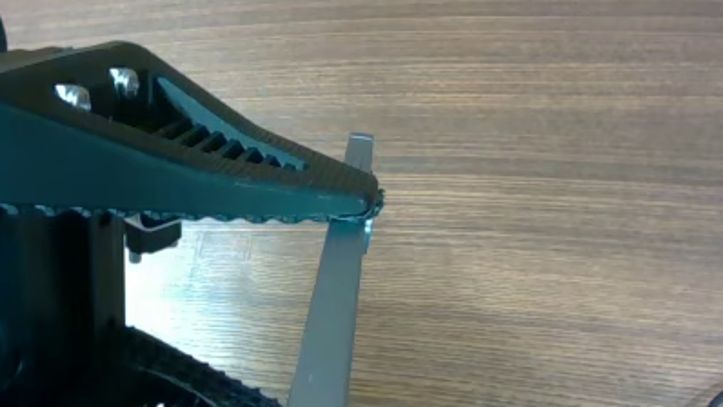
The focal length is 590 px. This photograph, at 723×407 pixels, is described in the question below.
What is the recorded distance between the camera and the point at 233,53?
48.0 centimetres

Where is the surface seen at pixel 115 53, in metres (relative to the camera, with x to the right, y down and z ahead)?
(-0.058, -0.035, 0.136)

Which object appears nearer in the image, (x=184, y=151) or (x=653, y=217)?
(x=184, y=151)

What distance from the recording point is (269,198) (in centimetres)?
11.7

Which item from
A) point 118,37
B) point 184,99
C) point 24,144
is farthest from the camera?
point 118,37

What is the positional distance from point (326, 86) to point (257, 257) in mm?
145

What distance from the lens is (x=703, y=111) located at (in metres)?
0.417

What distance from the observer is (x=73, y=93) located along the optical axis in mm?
116

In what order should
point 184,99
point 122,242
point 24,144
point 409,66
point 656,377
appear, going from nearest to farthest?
1. point 24,144
2. point 184,99
3. point 122,242
4. point 656,377
5. point 409,66

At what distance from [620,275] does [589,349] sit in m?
0.051

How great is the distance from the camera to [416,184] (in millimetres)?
412

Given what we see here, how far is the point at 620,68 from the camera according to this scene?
0.438 metres

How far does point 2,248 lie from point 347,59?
37.3 centimetres

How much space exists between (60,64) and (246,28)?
0.393m

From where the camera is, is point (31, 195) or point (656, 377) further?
point (656, 377)

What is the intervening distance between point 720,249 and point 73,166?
0.380m

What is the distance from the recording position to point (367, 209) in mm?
126

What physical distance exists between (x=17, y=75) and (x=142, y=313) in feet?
1.024

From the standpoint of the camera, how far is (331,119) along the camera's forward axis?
443 millimetres

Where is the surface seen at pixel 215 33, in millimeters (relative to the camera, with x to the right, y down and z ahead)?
(-123, -141, 492)

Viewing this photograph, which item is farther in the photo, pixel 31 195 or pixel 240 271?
pixel 240 271

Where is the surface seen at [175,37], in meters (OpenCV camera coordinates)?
(-0.159, -0.141, 0.495)

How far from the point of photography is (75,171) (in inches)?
4.11
